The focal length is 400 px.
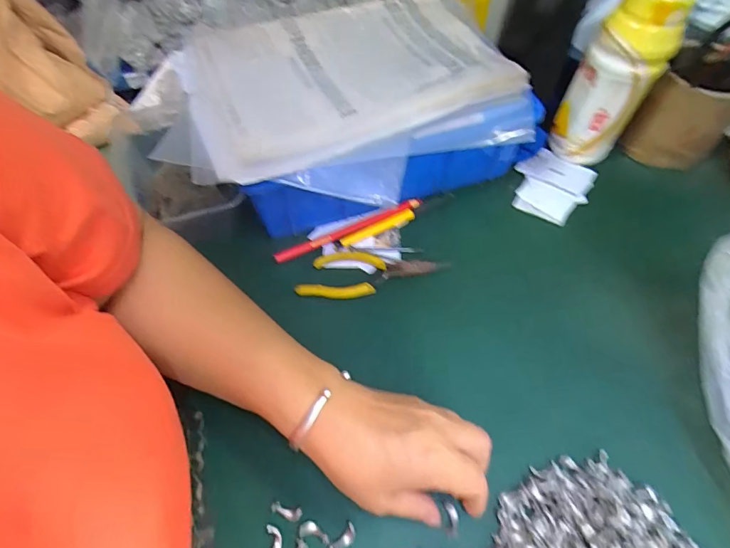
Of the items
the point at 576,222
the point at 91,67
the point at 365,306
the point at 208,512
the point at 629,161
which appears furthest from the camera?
the point at 91,67

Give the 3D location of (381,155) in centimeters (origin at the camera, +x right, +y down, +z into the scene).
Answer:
(1.4, -9.9, 33.6)

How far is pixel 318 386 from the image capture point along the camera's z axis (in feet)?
0.82

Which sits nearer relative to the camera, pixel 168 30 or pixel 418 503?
pixel 418 503

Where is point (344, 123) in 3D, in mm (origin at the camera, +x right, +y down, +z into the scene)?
(-18, -134, 360)

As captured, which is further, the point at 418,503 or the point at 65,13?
the point at 65,13

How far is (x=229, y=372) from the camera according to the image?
252 millimetres

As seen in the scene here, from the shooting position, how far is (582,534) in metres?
0.26

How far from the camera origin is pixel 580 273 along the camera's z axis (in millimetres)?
385

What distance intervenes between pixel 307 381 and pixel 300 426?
0.03m

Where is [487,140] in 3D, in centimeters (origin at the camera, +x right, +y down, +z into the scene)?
(11.6, -12.7, 38.2)

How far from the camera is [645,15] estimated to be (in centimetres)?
33.6

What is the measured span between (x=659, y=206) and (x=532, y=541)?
1.225 feet

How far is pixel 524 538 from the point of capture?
0.877 ft

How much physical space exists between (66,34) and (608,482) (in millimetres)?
2203

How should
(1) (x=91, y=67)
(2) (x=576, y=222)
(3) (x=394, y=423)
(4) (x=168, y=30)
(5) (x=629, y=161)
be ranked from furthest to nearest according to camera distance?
(4) (x=168, y=30) → (1) (x=91, y=67) → (5) (x=629, y=161) → (2) (x=576, y=222) → (3) (x=394, y=423)

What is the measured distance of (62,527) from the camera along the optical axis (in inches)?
6.34

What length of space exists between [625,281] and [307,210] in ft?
1.03

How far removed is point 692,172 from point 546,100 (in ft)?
0.64

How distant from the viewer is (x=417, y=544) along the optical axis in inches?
10.48

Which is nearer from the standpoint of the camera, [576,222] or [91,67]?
[576,222]

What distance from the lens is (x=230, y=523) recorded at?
274 millimetres

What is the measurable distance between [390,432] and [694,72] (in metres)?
0.47
